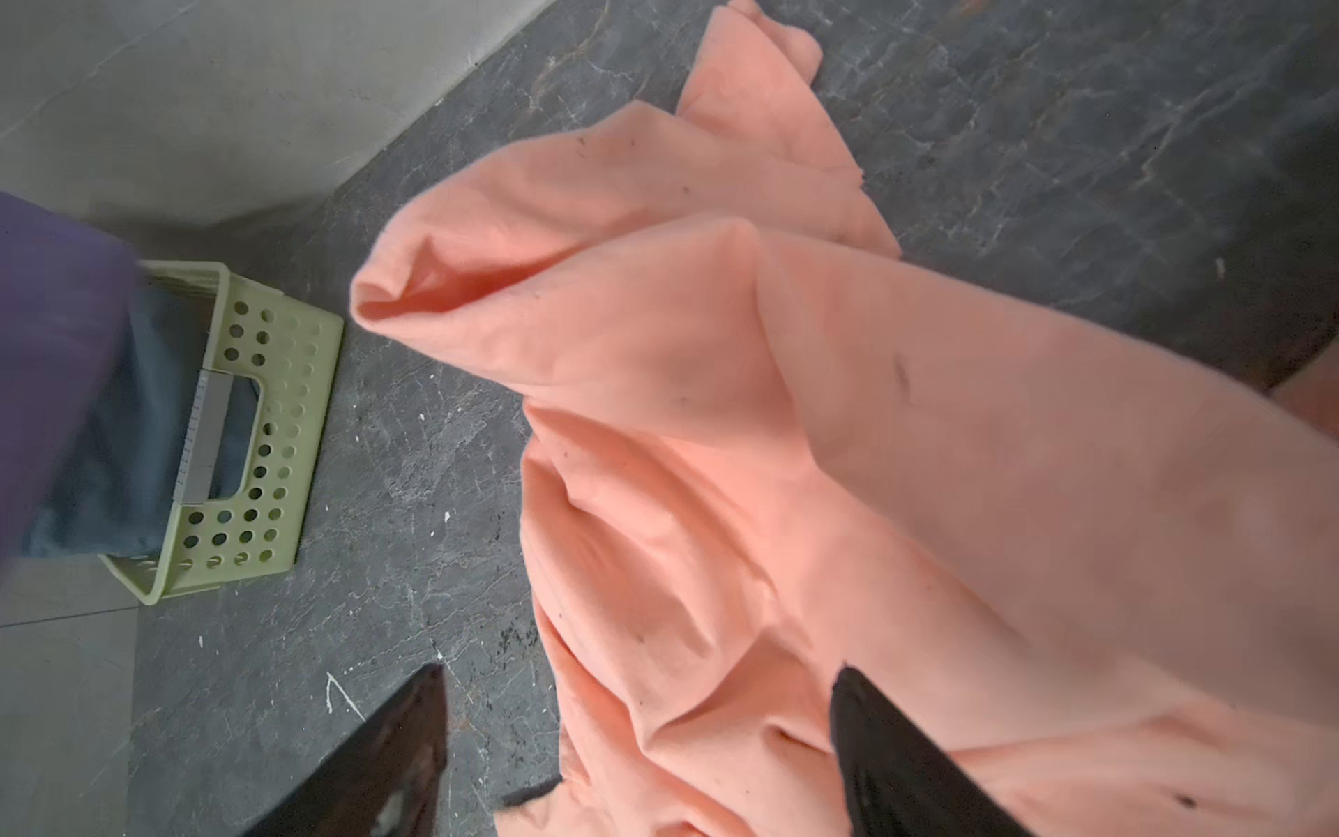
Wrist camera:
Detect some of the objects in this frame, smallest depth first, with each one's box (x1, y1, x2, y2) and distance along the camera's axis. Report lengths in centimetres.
1. dark blue cloth: [23, 285, 257, 557], 33.4 cm
2. green plastic basket: [100, 262, 344, 605], 34.5 cm

